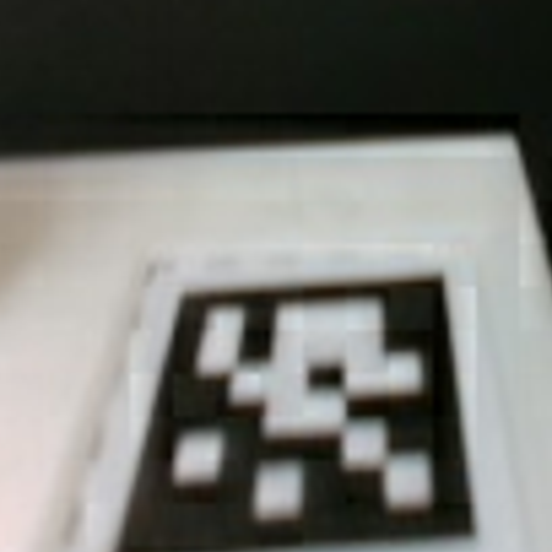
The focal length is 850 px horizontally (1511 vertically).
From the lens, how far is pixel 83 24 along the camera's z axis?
0.304ft

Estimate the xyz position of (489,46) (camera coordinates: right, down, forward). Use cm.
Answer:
(2.3, -1.4, 8.8)

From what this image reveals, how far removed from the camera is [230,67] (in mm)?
92

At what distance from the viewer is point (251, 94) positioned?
0.303 feet

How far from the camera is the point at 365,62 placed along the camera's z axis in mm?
90

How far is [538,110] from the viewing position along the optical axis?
0.09m

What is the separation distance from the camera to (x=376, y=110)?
91mm

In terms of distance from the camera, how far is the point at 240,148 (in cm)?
9.4

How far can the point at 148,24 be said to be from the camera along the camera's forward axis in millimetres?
92

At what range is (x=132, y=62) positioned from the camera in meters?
0.09
